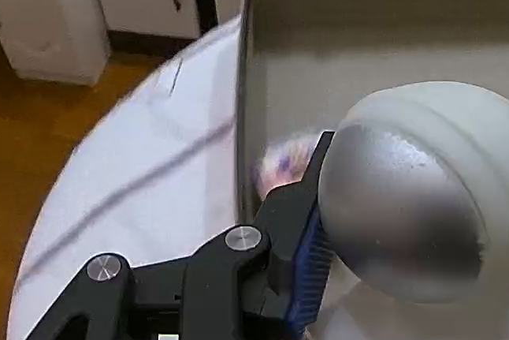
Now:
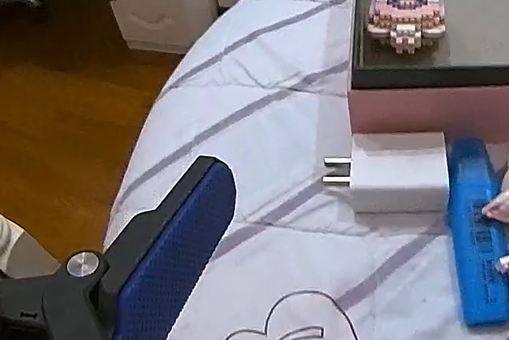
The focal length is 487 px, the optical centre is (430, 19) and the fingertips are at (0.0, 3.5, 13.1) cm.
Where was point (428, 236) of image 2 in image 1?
out of view
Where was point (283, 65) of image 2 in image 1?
[153, 249]
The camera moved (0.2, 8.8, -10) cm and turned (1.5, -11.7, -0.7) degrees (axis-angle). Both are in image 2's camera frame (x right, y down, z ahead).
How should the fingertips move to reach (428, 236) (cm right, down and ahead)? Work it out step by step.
In image 1: out of view, so can't triangulate
Depth by eye ≈ 22.4 cm
Right of the camera ≈ -0.1 cm
Down from the camera ≈ 10.7 cm
From the fingertips = (right, down, depth) − fingertips = (-0.1, 10.7, 22.4) − (0.0, 3.5, 13.1) = (-0.1, 7.2, 9.3) cm
Would the fingertips close on that exact spot? no
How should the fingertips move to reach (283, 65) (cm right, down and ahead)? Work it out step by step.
In image 1: (153, 249)
Lens distortion: too large to triangulate
Depth by eye ≈ 31.3 cm
Right of the camera ≈ -9.8 cm
Down from the camera ≈ 3.1 cm
From the fingertips = (right, down, depth) − fingertips = (-9.8, 3.1, 31.3) − (0.0, 3.5, 13.1) = (-9.8, -0.4, 18.2) cm
Would the fingertips close on that exact spot? no
